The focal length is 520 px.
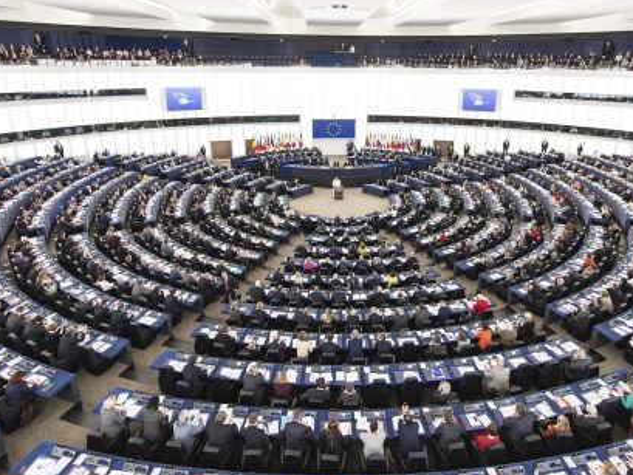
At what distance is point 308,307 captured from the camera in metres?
16.0

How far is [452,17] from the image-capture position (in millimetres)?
37817

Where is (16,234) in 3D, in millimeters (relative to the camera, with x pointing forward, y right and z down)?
(23859, -13190, -129)

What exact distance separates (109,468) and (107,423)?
137cm

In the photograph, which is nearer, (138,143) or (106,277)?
(106,277)

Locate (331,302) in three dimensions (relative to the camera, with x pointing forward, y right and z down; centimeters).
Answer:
(1614, 51, 204)

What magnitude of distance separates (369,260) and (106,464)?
1252cm

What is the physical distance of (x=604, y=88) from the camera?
37807 mm

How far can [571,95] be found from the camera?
39713 mm

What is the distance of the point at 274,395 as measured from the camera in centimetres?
1128

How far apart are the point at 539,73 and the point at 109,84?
34.1 metres

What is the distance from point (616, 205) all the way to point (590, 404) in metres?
18.2

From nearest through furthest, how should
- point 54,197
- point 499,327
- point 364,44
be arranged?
point 499,327
point 54,197
point 364,44

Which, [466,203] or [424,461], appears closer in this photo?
[424,461]

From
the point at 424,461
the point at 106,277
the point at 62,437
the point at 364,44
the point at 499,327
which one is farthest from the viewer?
the point at 364,44

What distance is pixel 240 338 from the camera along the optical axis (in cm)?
1370

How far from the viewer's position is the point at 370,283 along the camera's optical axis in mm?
17415

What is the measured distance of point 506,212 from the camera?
25615 mm

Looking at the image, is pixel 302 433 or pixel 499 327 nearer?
pixel 302 433

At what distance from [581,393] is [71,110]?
39997 mm

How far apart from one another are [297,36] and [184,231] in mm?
32452

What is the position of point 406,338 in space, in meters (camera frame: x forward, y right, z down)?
(13.30, 2.36, 2.63)

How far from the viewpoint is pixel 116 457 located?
30.9ft
